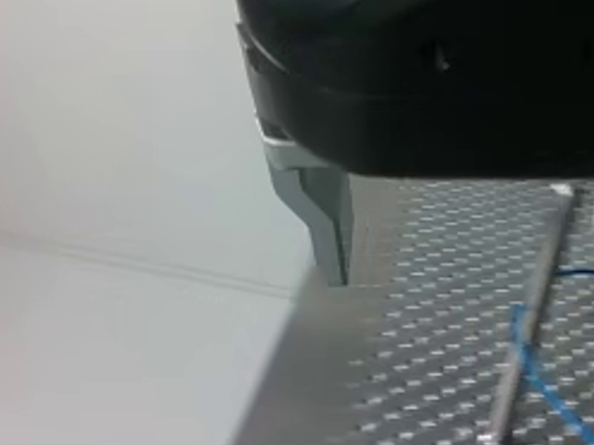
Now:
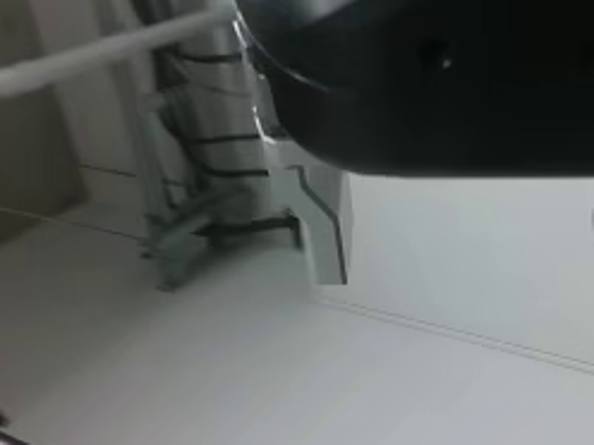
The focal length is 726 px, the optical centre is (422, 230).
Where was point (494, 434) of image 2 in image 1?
[139, 361]
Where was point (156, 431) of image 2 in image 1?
out of view
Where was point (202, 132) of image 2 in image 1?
out of view
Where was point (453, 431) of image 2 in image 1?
[89, 363]
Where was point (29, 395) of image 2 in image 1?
out of view
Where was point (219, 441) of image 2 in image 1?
out of view
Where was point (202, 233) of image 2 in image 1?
out of view
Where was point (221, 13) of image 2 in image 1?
out of view
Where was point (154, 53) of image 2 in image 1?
out of view
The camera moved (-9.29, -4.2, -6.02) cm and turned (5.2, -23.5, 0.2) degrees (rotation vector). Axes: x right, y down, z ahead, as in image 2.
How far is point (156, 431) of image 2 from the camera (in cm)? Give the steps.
In image 1: out of view, so can't triangulate
Depth ≈ 151.9 cm
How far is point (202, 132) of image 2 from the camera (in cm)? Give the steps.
In image 1: out of view, so can't triangulate
Depth ≈ 202.5 cm
